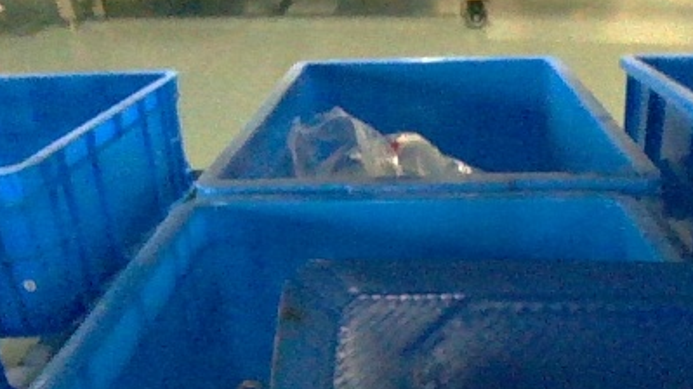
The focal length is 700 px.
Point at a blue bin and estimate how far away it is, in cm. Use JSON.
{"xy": [558, 120], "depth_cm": 83.3}
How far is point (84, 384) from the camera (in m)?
0.32
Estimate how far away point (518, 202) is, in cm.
50.3
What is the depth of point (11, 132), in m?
0.94
